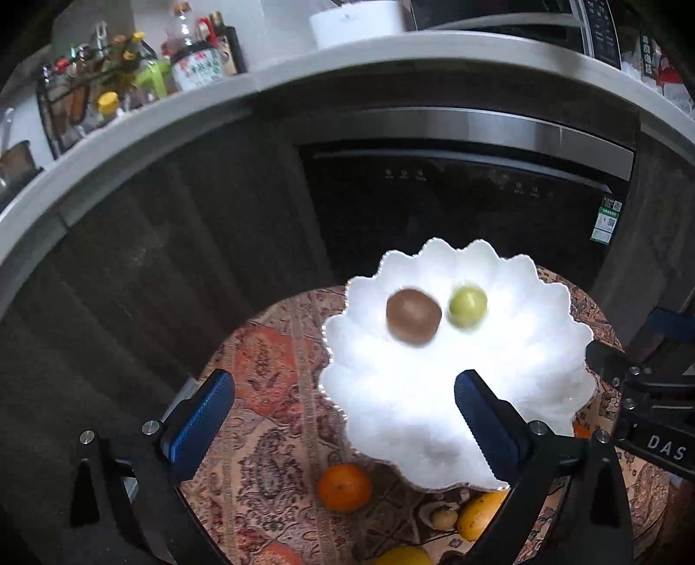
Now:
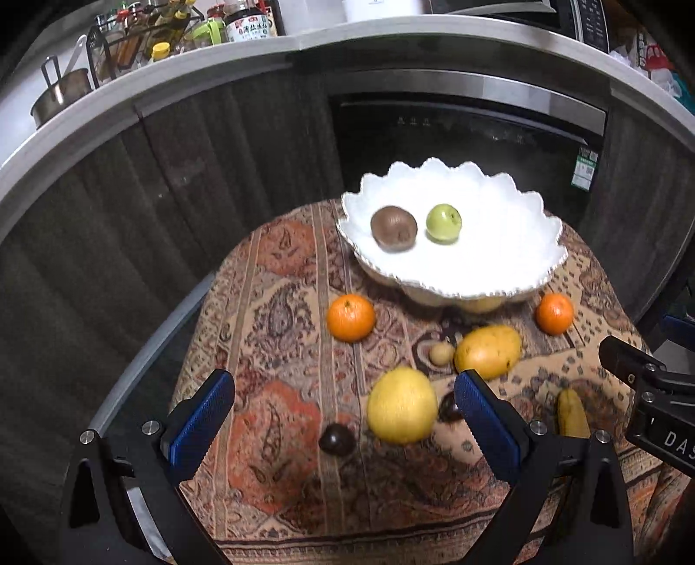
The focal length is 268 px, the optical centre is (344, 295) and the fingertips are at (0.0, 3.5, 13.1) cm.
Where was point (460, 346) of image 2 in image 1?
[463, 514]
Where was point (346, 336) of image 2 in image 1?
[342, 508]
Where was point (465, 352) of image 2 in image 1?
[468, 525]
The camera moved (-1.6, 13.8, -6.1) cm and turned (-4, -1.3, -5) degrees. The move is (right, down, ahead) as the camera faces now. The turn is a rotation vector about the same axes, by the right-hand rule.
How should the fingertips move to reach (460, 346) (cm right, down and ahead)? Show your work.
Match in image 1: (463, 514)
Lens distortion: too large to triangulate
Estimated depth ≈ 22.1 cm
Right of the camera ≈ 10.3 cm
Down from the camera ≈ 4.6 cm
Offset = (right, down, depth) - fingertips = (10.3, 4.6, 22.1) - (0.0, 3.5, 13.1) = (10.3, 1.1, 9.0) cm
Between the fingers? no
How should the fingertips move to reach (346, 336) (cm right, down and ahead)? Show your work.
Match in image 1: (342, 508)
Lens distortion: too large to triangulate
Estimated depth ≈ 25.6 cm
Right of the camera = (x - centre x) · depth / focal length = (346 - 344) · 25.6 / 268 = 0.2 cm
Down from the camera = (y - centre y) · depth / focal length = (336 - 295) · 25.6 / 268 = 3.9 cm
Offset = (right, down, depth) - fingertips = (0.2, 3.9, 25.6) - (0.0, 3.5, 13.1) = (0.2, 0.4, 12.5) cm
Between the fingers? no
